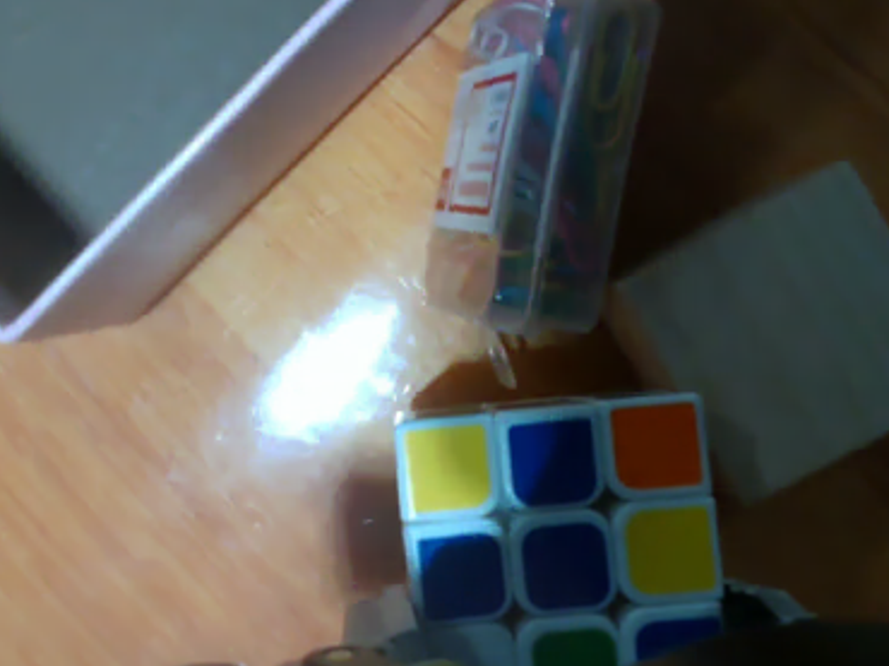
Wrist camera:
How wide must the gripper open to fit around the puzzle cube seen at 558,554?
~0.6 in
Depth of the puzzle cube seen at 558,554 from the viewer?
~6.5 in
